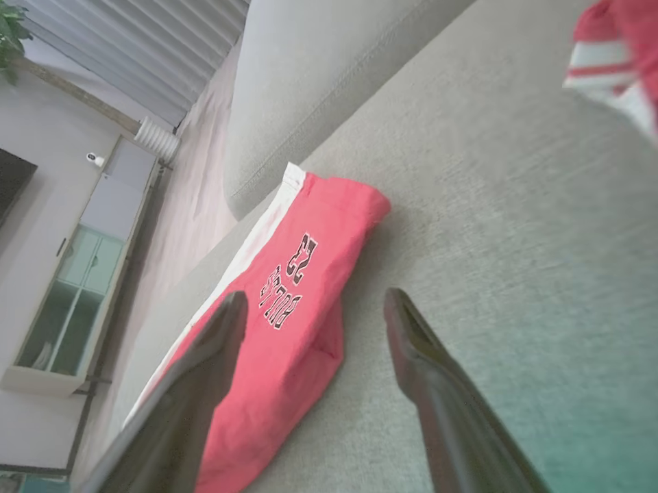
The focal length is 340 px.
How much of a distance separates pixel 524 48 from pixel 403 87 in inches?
3.60

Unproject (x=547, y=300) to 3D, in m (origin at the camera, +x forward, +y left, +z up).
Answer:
(0.121, -0.077, -0.019)

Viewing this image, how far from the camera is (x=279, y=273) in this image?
0.226 metres

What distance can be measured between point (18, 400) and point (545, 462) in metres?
2.573

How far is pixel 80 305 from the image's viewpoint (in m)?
1.942

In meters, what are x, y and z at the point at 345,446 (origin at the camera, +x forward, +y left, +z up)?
(0.154, -0.008, -0.095)

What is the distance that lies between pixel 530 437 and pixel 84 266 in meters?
2.556

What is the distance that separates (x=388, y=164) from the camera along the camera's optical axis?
22.2 cm

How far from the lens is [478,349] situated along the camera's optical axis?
13.0 cm

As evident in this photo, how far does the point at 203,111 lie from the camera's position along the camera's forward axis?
10.098ft

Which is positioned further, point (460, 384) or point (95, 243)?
point (95, 243)

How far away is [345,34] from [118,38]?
12.579ft

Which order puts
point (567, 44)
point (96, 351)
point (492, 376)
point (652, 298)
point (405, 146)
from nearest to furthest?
1. point (652, 298)
2. point (492, 376)
3. point (567, 44)
4. point (405, 146)
5. point (96, 351)

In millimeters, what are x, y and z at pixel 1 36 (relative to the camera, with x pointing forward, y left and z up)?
(2422, 2490, 1612)

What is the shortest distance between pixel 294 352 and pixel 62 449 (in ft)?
8.077

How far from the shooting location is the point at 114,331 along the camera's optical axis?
2.254 m

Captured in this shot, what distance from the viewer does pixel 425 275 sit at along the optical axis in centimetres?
16.2

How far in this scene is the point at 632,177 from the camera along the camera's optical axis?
11.9 centimetres

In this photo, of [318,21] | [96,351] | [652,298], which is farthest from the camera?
[96,351]

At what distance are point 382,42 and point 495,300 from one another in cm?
38.4

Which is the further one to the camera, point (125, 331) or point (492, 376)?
point (125, 331)

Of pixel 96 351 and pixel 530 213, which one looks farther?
pixel 96 351

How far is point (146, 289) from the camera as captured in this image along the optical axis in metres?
2.078
